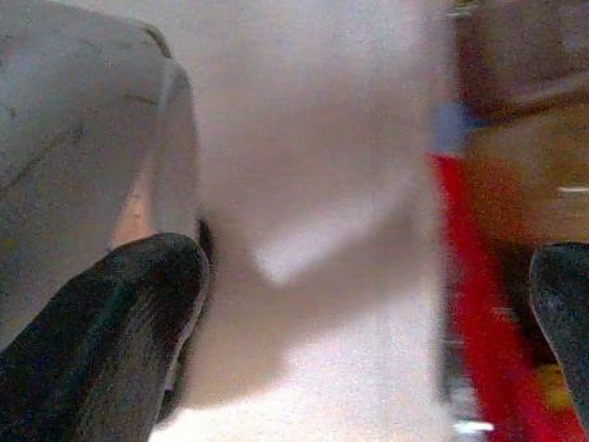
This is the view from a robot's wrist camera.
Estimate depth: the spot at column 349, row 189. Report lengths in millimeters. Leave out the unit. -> 582
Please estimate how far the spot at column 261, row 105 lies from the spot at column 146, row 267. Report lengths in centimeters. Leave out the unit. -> 51.4
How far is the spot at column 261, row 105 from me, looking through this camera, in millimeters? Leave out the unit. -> 575
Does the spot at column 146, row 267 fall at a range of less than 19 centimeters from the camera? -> Yes.
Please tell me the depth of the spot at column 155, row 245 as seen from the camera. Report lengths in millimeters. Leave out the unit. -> 91
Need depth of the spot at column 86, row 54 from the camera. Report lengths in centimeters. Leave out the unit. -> 15.8
